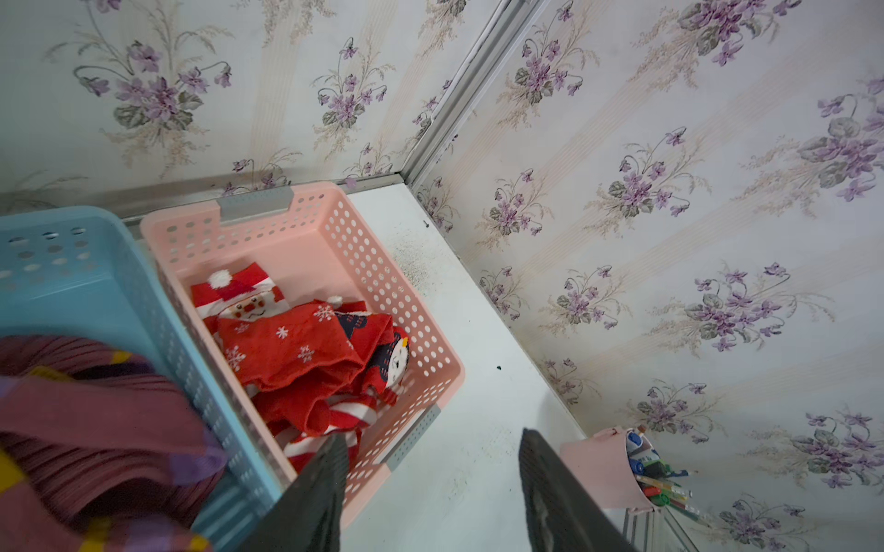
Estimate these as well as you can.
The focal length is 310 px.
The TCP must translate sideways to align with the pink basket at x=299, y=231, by 19.1 cm to the left.
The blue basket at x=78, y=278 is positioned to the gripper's left.
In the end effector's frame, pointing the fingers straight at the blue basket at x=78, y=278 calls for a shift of 32.0 cm to the left and 4.2 cm down.
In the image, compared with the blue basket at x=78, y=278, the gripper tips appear lower.
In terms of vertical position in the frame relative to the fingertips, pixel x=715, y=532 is further down.
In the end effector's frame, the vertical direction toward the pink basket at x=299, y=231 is down.
